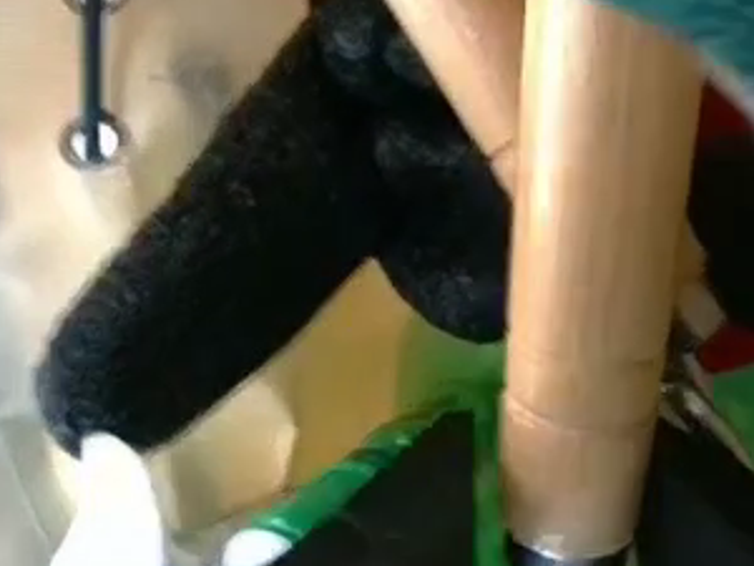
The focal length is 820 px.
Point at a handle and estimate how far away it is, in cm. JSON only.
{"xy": [609, 71], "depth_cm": 7.4}
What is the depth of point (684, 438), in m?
0.094
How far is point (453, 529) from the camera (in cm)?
8.0
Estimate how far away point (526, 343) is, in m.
0.086
